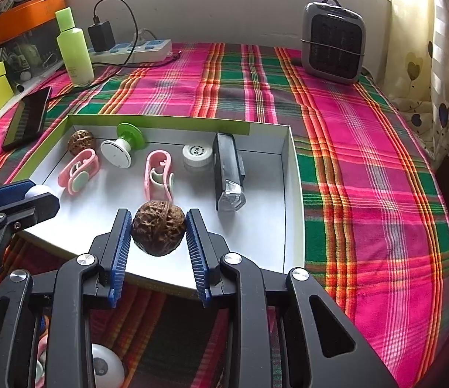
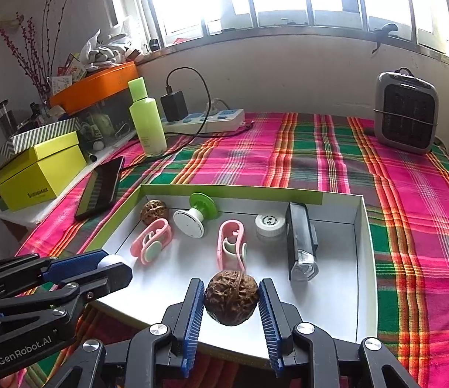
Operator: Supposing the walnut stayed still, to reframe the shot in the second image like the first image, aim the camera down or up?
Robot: down
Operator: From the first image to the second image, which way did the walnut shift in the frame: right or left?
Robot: right
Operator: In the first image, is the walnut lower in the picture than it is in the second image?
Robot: no
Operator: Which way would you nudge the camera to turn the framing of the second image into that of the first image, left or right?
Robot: right
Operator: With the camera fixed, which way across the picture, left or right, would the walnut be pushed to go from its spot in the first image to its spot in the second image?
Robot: right
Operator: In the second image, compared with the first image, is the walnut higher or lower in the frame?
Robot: lower
